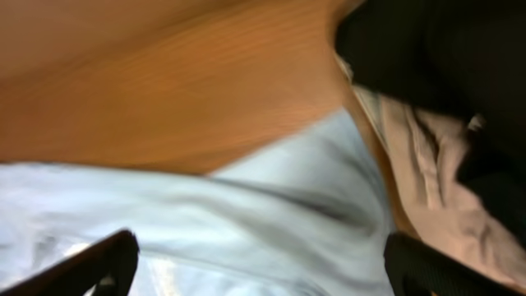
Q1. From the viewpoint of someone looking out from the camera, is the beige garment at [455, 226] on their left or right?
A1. Right

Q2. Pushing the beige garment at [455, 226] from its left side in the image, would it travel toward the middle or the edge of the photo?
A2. The edge

